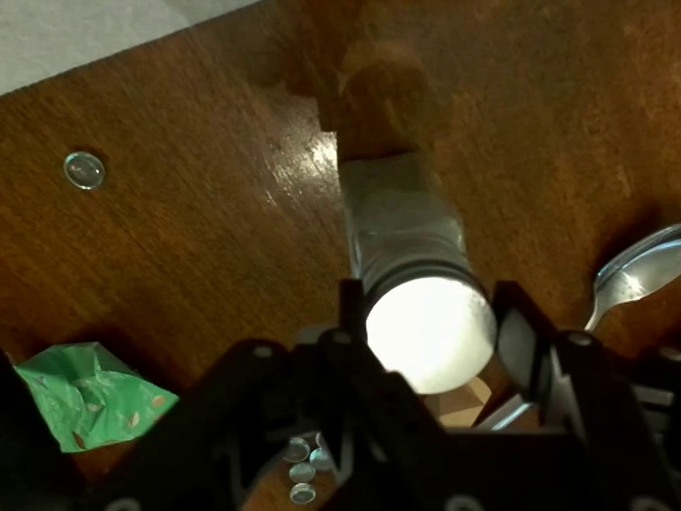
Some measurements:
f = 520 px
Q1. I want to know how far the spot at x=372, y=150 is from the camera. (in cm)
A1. 25.7

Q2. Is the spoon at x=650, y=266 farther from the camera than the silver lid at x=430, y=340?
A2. Yes.

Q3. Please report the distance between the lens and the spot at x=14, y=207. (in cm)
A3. 25.9

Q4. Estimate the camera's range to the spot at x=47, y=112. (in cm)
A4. 23.7

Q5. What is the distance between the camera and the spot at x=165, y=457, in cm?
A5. 8.6

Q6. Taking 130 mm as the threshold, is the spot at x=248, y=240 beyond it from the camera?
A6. Yes.

